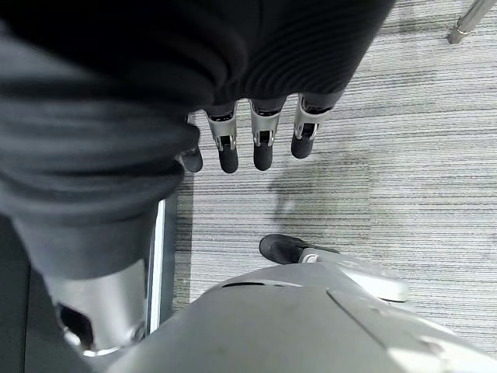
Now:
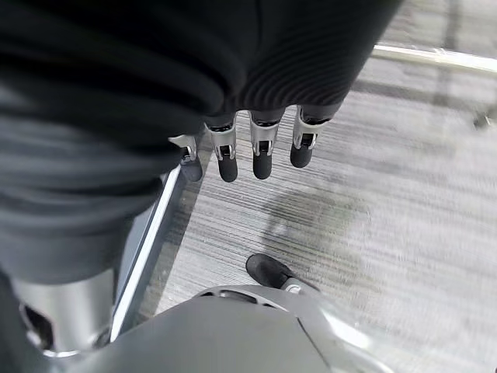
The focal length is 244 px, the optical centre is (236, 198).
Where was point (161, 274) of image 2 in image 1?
[182, 283]
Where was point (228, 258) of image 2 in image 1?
[241, 248]
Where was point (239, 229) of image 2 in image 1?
[244, 217]
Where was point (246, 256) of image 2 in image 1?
[257, 241]
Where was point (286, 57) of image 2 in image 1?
on the gripper
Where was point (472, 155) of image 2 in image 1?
[453, 70]
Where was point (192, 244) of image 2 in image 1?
[202, 246]
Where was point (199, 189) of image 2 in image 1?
[193, 190]
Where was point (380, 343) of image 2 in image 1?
[412, 284]
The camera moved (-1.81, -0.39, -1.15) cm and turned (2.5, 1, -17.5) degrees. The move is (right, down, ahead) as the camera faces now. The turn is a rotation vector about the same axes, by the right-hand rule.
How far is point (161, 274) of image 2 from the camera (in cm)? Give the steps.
In image 1: (182, 283)
Lens distortion: small
Corrected for the turn = (182, 283) rotated by (-2.5, -1, 17.5) degrees = (152, 274)
Disparity in x = 152 − 161 = -9 px, too small to triangulate
Depth by eye ≈ 58.2 cm
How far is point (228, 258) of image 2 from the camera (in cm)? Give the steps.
In image 1: (241, 248)
Lens distortion: small
Corrected for the turn = (241, 248) rotated by (-2.5, -1, 17.5) degrees = (220, 258)
Disparity in x = 220 − 228 = -8 px, too small to triangulate
Depth by eye ≈ 56.7 cm
